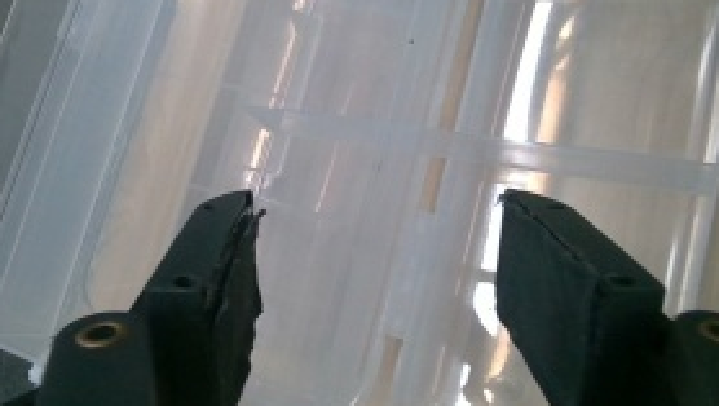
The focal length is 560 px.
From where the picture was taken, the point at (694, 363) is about 6.3 cm away.
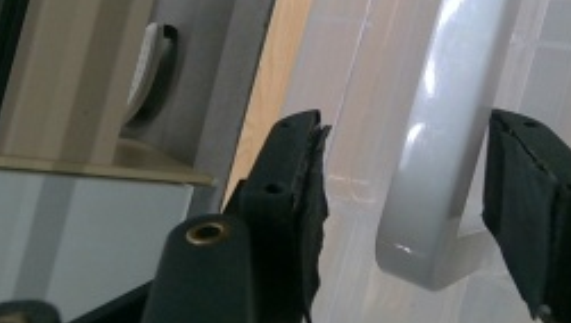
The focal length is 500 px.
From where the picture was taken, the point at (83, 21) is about 132.3 cm away.
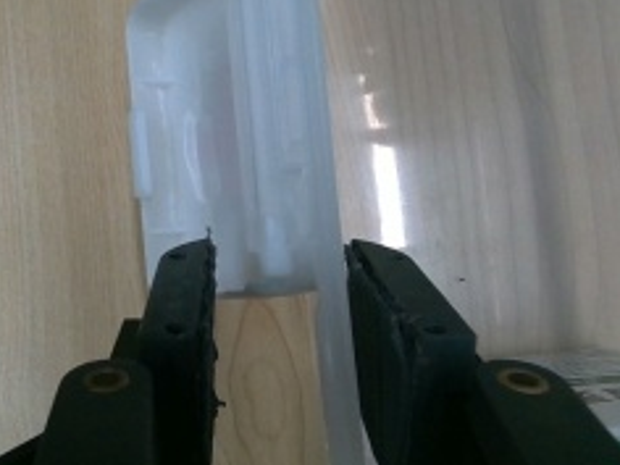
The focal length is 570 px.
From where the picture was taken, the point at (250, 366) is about 17.6 cm away.
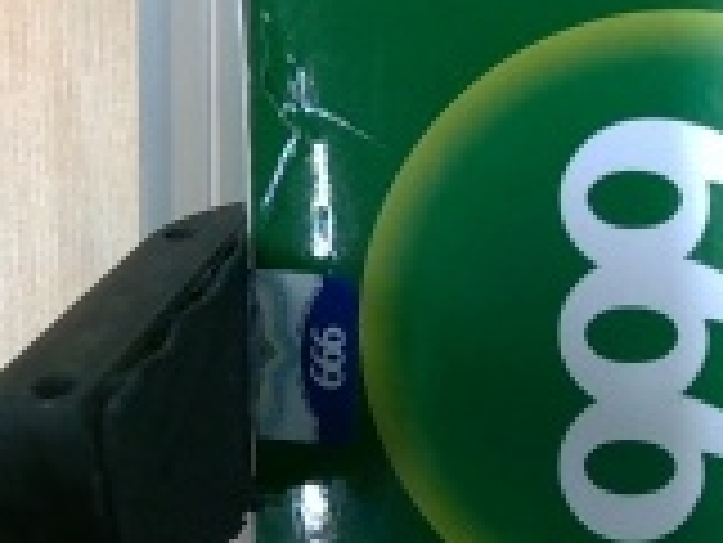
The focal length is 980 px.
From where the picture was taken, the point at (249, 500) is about 8.9 cm away.
